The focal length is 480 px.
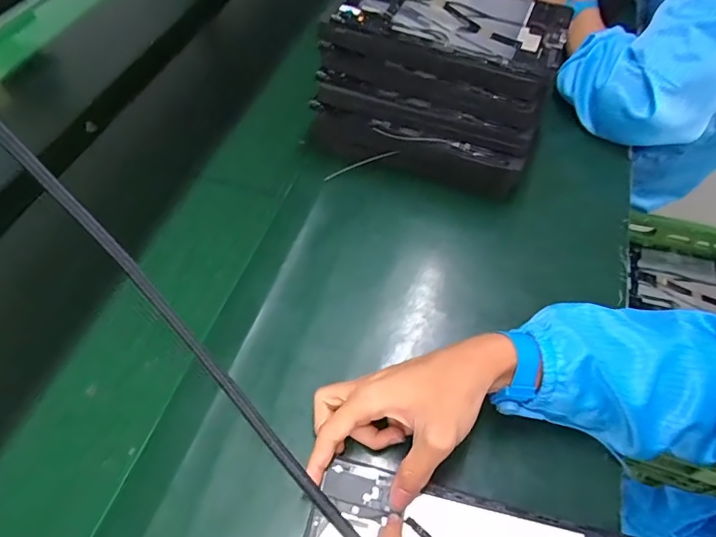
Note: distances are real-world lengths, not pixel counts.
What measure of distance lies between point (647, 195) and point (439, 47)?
0.611 m

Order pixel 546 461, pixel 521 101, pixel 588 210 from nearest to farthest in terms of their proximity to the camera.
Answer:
pixel 546 461 < pixel 521 101 < pixel 588 210

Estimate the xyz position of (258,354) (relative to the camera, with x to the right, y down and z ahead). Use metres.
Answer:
(-0.092, 0.080, 0.440)

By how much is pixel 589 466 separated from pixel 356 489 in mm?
199

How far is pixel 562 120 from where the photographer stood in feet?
2.071

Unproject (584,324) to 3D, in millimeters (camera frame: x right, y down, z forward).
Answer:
(186, 46, 403)

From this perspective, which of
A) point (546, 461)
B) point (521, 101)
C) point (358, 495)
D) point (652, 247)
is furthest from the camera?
point (652, 247)

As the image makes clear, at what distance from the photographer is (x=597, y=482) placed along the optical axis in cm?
40.4

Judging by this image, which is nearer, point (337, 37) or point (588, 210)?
point (337, 37)

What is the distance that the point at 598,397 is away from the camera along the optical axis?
38.2 centimetres

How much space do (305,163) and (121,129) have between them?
231 millimetres

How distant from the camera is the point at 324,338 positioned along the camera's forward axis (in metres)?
0.466

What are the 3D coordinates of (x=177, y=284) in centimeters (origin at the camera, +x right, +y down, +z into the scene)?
(-20.8, 1.8, 54.4)

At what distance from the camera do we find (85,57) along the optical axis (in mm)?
1237

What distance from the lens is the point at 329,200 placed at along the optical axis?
56.5 centimetres

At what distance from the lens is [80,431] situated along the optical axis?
16.88 inches

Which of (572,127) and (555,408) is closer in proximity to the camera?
(555,408)

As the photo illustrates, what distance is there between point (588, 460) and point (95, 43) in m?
1.423

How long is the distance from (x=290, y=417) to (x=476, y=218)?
300 millimetres

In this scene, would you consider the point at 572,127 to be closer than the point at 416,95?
No

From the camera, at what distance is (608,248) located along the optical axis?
54.7 centimetres

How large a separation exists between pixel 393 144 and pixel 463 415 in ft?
1.061

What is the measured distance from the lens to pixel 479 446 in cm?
41.8
